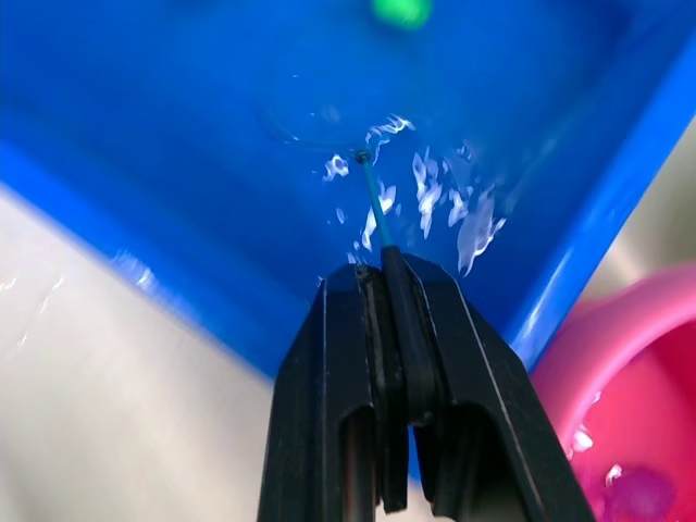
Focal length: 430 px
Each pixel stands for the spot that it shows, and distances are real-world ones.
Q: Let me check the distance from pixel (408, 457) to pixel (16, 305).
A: ~0.195 metres
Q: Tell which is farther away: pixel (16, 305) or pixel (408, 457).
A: pixel (16, 305)
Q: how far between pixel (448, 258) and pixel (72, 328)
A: ~0.160 metres
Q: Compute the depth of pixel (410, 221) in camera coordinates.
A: ~0.154 metres
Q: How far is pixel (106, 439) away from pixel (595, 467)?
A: ~0.196 metres
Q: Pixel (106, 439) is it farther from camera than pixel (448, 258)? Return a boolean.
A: true
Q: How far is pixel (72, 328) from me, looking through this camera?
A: ~0.181 metres
